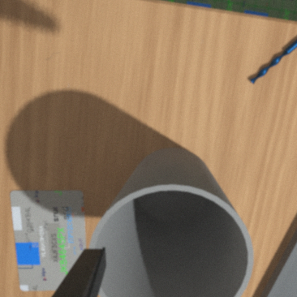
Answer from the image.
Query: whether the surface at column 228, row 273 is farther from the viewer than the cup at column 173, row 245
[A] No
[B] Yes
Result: [A] No
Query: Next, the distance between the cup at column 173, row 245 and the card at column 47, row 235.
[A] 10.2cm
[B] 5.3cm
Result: [A] 10.2cm
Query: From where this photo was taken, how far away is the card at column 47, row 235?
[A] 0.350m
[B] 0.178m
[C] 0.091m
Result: [A] 0.350m
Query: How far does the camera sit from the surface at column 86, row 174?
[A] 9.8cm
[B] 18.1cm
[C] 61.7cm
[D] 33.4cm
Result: [D] 33.4cm
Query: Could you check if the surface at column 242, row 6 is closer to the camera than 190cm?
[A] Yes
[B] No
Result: [A] Yes
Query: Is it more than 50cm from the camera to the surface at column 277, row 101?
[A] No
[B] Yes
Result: [A] No
